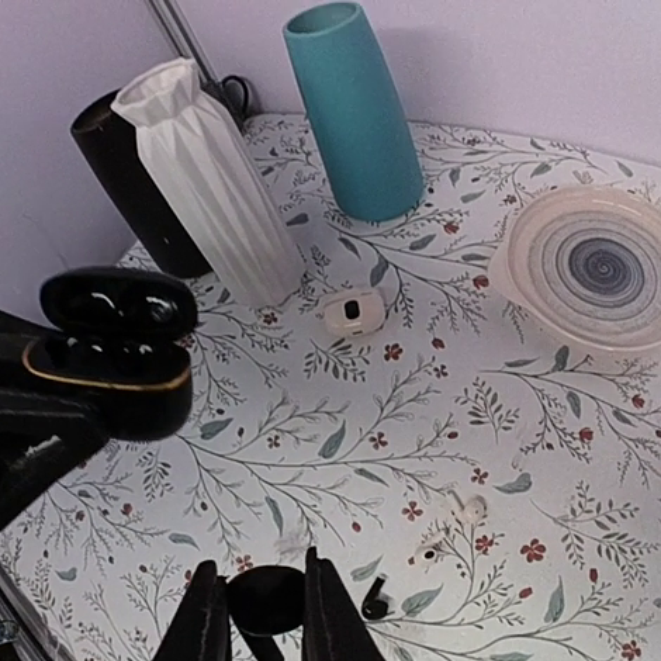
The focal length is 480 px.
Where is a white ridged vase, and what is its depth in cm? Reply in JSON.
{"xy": [191, 148], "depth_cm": 32.9}
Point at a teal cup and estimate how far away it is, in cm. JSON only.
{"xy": [353, 108], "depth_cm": 37.3}
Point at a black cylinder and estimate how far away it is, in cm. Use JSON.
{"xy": [104, 137], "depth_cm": 39.0}
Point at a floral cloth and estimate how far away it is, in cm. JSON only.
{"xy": [345, 446], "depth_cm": 36.5}
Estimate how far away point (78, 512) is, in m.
0.42
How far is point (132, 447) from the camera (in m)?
0.44
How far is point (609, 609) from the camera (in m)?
0.22
